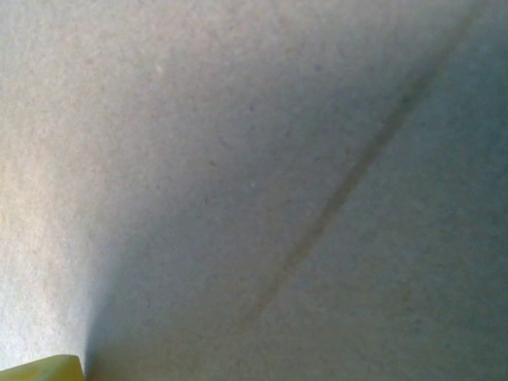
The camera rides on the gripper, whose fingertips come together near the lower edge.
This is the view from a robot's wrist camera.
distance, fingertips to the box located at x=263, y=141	60 millimetres.
